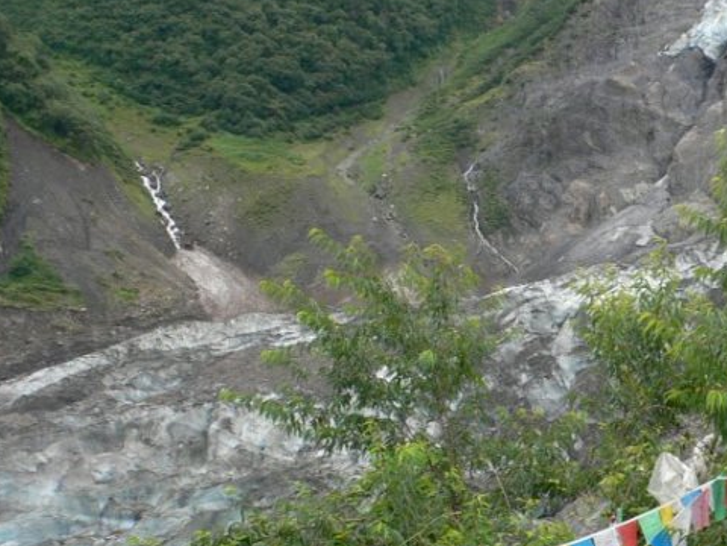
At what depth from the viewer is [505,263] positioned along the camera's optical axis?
186ft

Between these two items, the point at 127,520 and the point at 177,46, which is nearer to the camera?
the point at 127,520

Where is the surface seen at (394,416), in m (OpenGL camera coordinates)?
(0.32, -1.41, -15.48)

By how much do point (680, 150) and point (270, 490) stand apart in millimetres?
30838

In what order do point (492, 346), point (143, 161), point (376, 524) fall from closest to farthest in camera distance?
1. point (376, 524)
2. point (492, 346)
3. point (143, 161)

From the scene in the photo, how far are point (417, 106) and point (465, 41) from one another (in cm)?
858

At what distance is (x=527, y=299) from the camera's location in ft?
138

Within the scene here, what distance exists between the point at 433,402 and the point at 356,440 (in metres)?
0.83

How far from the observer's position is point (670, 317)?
822 cm

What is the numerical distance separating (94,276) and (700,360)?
44703mm

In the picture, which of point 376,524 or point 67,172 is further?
point 67,172

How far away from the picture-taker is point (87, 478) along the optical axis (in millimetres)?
33924

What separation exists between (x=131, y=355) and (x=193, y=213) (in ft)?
46.2

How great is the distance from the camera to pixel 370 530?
733 centimetres

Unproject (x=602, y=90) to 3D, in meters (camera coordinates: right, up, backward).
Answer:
(9.50, 7.26, -61.79)

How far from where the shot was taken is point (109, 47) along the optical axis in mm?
71689

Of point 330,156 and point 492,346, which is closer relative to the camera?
point 492,346

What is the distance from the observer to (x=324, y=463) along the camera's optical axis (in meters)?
32.2

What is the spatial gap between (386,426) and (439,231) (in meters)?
43.3

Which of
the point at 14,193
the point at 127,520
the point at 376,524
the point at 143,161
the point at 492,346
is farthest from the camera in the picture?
the point at 143,161

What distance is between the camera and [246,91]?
6857 cm

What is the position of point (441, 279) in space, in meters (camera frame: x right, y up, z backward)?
(0.80, -0.07, -15.86)

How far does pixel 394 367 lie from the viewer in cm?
1535
